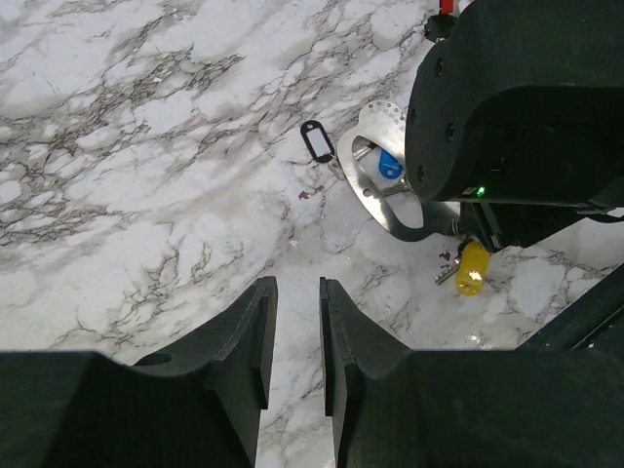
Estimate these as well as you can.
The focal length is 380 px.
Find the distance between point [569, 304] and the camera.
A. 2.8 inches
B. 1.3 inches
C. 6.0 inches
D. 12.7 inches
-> D.
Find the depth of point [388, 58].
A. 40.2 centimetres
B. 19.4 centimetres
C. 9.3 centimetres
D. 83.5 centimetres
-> A.
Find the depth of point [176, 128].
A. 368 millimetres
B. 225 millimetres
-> A.
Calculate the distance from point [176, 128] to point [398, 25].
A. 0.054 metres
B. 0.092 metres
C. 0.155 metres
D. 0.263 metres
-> D.
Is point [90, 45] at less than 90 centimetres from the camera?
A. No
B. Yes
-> B.
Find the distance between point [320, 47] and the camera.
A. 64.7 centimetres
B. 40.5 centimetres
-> B.
